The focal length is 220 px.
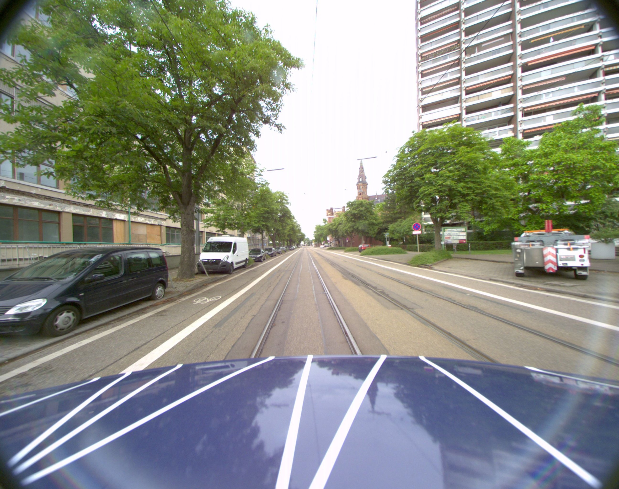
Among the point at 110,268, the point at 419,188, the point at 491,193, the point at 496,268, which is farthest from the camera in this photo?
the point at 419,188

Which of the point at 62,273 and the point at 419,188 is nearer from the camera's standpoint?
the point at 62,273

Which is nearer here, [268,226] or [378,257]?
[378,257]

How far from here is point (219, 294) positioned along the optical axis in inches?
326

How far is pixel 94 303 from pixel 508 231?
128 ft

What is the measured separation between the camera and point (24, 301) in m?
4.14

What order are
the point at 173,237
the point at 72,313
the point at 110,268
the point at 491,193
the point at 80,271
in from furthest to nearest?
1. the point at 173,237
2. the point at 491,193
3. the point at 110,268
4. the point at 80,271
5. the point at 72,313

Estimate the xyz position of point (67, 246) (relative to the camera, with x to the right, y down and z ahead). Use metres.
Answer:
(-19.05, -0.02, 17.06)

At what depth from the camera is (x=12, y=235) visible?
17117mm

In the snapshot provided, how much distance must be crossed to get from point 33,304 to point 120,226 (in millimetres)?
23257

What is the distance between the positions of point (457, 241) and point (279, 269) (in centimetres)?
2197

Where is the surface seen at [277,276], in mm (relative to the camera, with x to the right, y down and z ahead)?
(-1826, 1649, 11956)

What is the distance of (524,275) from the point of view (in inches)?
371

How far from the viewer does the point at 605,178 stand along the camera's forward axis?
18145 mm

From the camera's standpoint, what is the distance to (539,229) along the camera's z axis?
21176mm

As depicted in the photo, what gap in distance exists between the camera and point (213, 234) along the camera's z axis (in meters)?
46.4

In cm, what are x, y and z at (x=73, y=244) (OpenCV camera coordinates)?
(-1916, -19, 1759)

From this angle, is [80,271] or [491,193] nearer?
[80,271]

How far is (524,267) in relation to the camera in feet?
27.3

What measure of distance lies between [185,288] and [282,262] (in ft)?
42.3

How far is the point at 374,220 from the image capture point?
138ft

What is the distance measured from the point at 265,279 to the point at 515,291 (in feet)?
33.3

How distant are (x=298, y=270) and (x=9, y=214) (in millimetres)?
21498
